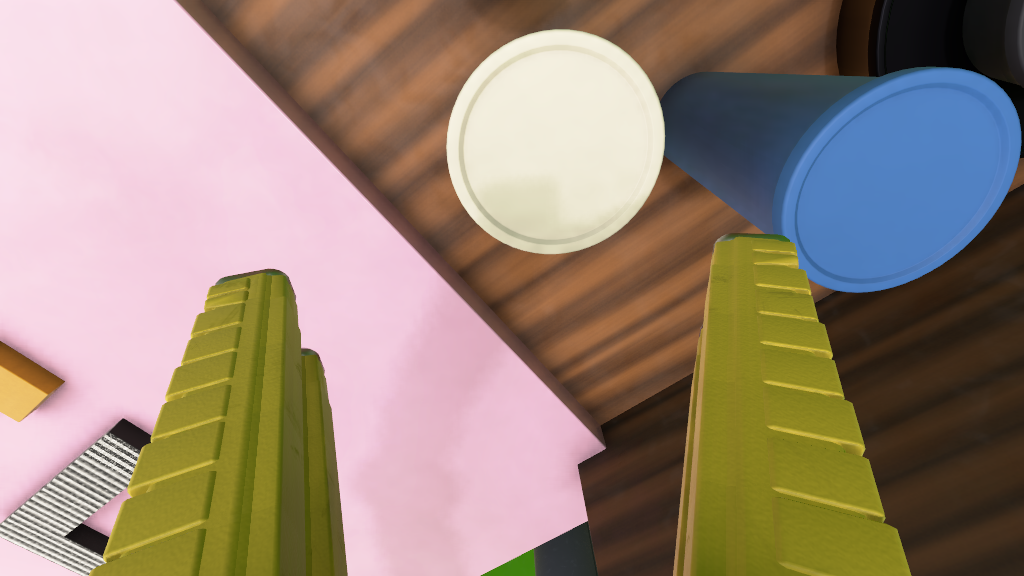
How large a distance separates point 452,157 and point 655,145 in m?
0.084

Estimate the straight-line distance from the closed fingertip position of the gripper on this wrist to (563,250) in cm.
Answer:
7.3

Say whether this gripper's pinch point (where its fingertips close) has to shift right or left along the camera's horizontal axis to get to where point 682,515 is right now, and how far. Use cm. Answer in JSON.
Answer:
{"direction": "right", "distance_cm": 3.7}

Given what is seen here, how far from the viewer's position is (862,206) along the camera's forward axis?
0.196 m

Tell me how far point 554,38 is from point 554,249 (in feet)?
0.277

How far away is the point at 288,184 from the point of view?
1.207 feet

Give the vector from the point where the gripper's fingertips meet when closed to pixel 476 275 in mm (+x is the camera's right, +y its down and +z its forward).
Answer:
(-32, -19, 301)

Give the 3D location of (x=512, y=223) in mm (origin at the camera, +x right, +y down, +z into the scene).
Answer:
(0, -29, 206)

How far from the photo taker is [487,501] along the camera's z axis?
54.6cm

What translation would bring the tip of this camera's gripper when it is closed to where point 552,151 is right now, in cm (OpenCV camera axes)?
(2.0, -6.4, 4.5)

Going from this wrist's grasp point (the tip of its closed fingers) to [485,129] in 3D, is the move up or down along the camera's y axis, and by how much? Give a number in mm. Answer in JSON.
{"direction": "up", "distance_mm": 71}

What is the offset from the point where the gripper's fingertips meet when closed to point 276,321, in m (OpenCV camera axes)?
(-0.055, 0.001, -0.034)

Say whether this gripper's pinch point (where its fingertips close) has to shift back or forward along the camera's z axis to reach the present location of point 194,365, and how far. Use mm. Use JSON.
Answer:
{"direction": "back", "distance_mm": 49}

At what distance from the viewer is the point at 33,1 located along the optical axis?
308 mm

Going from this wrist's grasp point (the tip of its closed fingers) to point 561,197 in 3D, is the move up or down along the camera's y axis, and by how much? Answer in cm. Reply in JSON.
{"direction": "up", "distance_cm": 4.6}

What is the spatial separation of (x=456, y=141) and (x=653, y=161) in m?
0.082

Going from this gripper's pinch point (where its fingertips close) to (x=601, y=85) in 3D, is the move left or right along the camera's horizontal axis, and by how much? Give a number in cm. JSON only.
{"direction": "right", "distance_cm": 3.8}

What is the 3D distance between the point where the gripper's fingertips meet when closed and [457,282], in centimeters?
29.0

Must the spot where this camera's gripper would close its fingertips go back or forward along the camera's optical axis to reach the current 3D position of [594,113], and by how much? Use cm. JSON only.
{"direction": "forward", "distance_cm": 3.9}

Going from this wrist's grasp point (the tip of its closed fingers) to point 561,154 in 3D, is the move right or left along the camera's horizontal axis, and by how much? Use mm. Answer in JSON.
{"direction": "right", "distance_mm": 23}
